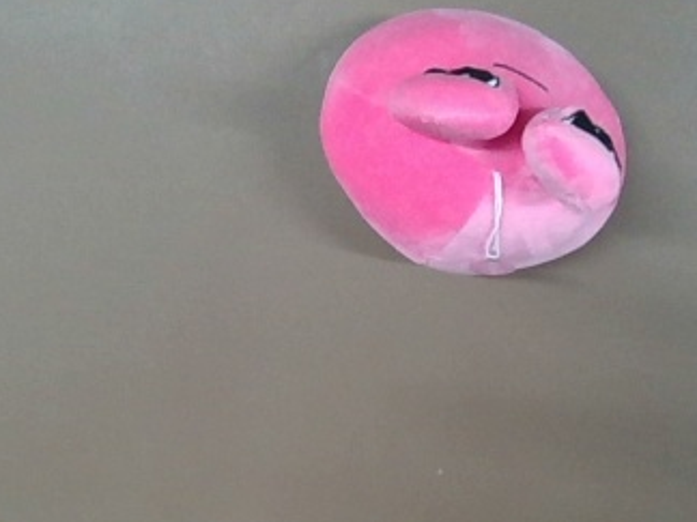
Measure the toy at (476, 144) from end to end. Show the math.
Physical size ≈ 17.4 cm
Endpoints: (366, 34), (577, 245)
Size in the image = √((577 - 366)² + (245 - 34)²) = 298 px
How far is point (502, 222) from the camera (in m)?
0.455
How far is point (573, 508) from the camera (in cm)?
62.9
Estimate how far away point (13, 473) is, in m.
0.667
